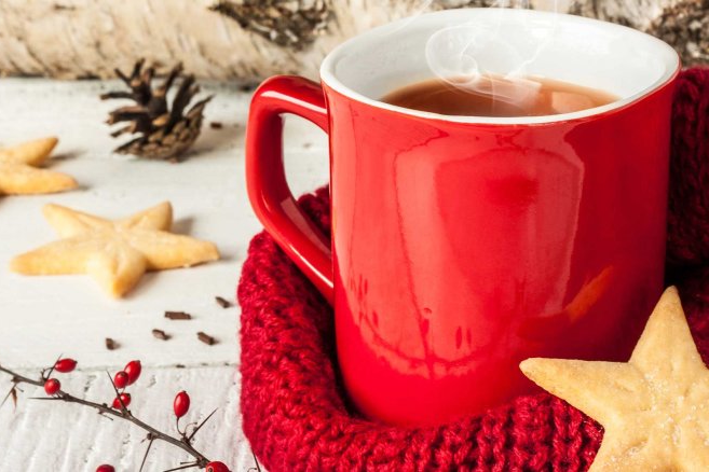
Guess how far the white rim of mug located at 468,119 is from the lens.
About 328 mm

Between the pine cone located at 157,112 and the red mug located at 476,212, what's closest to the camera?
The red mug

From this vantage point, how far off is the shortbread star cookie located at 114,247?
About 505 mm

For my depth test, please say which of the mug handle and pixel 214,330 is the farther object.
Pixel 214,330

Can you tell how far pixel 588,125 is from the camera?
About 329 mm

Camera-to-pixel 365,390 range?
About 383 mm

